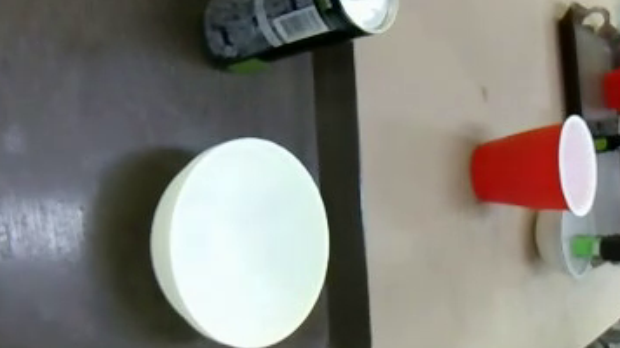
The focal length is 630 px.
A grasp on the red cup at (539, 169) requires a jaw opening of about 7.7 cm.
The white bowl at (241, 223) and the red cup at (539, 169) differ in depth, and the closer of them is the white bowl.
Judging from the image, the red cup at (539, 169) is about 13.2 cm long.
